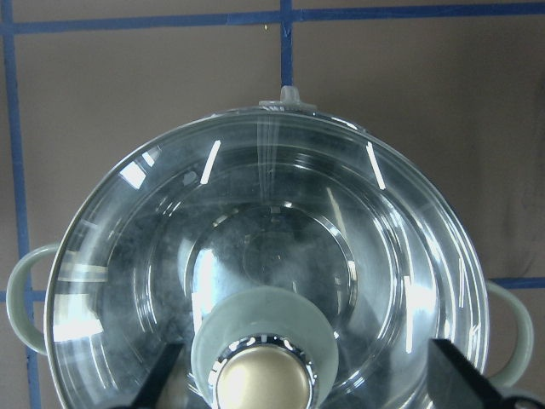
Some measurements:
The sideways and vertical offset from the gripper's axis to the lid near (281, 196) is 0.01 meters left and 0.05 meters up.
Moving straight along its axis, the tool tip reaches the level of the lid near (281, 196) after 0.14 meters.
